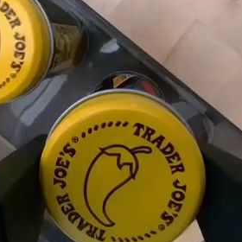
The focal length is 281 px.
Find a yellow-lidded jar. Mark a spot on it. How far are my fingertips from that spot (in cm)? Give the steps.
Where the fingertips would meet: pixel (117, 150), depth ≈ 11.0 cm
Yellow-lidded jar: pixel (123, 171), depth ≈ 7.6 cm
Ahead = object depth − fingertip depth = 7.6 − 11.0 = -3.4 cm
Right of the fingertips ≈ -0.2 cm
Down from the fingertips ≈ 0.0 cm
Total distance = √(ahead² + right² + down²) = √((-3.4)² + (-0.2)² + 0.0²) = 3.4 cm
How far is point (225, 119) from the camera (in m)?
0.20
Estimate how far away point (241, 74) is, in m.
0.19
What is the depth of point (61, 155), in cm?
7.7
